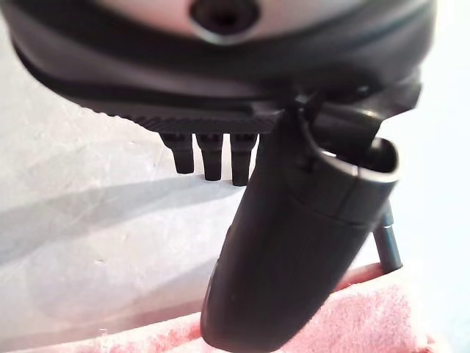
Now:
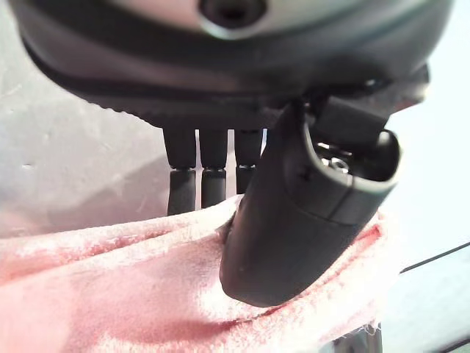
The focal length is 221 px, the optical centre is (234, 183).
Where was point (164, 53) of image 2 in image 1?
on the gripper
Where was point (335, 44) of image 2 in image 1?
on the gripper
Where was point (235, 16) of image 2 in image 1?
on the gripper
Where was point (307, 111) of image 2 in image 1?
on the gripper
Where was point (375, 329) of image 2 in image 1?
out of view
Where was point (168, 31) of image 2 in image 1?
on the gripper
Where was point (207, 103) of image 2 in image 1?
on the gripper
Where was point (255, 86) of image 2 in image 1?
on the gripper
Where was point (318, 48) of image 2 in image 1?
on the gripper
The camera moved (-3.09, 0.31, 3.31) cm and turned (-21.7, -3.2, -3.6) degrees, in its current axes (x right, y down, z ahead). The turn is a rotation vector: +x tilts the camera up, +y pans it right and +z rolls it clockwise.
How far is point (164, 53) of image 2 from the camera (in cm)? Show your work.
Same point in image 1: it moves with the camera, so can't triangulate
Estimated depth ≈ 4.5 cm
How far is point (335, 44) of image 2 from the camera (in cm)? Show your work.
Same point in image 1: it moves with the camera, so can't triangulate
Estimated depth ≈ 4.5 cm
